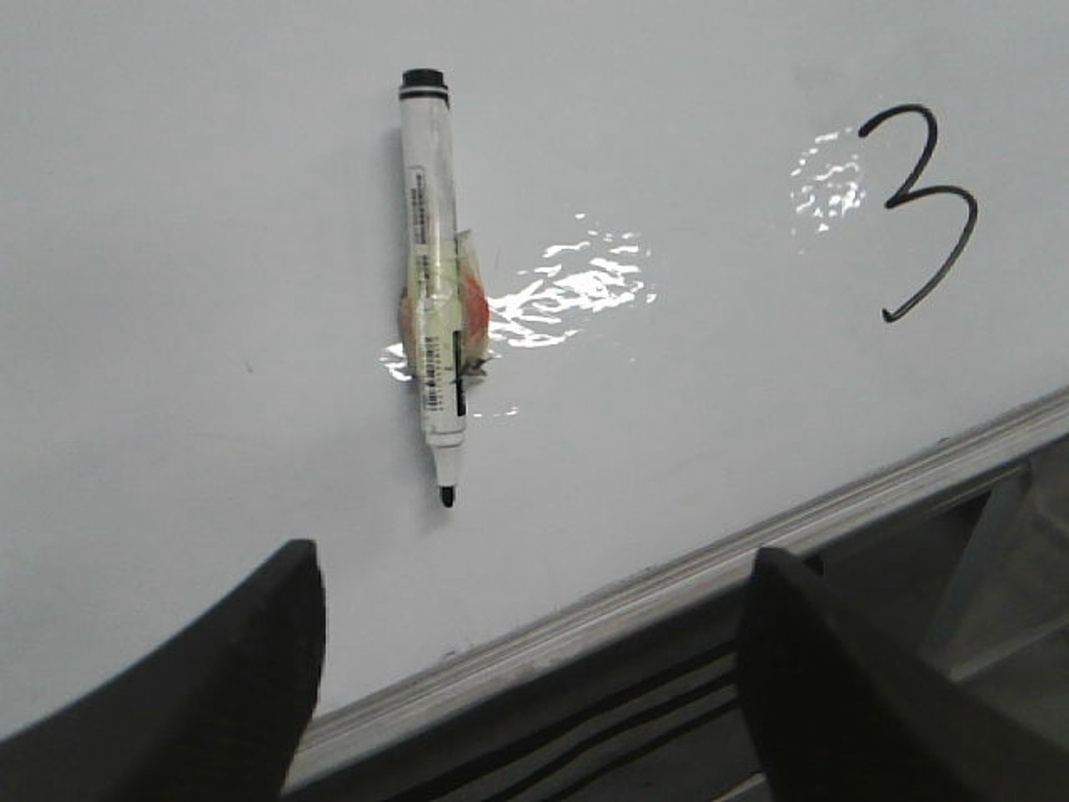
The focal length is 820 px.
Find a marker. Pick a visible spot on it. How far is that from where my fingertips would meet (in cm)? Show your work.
Where the fingertips would meet: pixel (532, 601), depth ≈ 11.6 cm
Marker: pixel (436, 360), depth ≈ 25.7 cm
Forward = object depth - fingertip depth = 25.7 - 11.6 = 14.1 cm
Right of the fingertips ≈ -3.0 cm
Down from the fingertips ≈ -3.5 cm
Distance = √(forward² + right² + down²) = √(14.1² + (-3.0)² + (-3.5)²) = 14.8 cm
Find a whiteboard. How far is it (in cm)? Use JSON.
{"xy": [699, 371], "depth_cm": 30.6}
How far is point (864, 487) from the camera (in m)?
0.326
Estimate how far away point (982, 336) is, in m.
0.334
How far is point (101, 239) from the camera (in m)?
0.257
